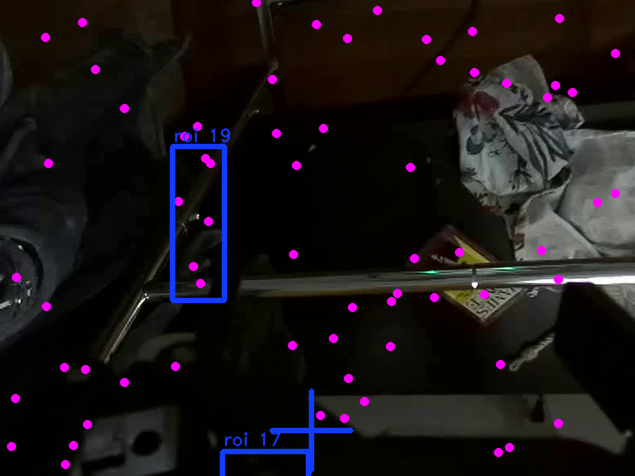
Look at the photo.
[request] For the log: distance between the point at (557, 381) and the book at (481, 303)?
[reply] 21.9 cm
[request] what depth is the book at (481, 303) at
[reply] 98.7 cm
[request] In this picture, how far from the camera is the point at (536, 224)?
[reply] 85.3 cm
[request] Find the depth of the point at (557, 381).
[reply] 105.6 cm
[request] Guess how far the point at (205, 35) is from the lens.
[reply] 129.7 cm
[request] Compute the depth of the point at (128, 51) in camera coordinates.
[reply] 65.9 cm
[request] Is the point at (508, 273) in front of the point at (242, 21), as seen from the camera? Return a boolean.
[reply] True
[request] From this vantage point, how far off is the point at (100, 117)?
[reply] 60.0 cm
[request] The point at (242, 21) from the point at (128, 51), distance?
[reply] 66.4 cm
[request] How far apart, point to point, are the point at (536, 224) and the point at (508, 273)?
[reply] 39.6 cm
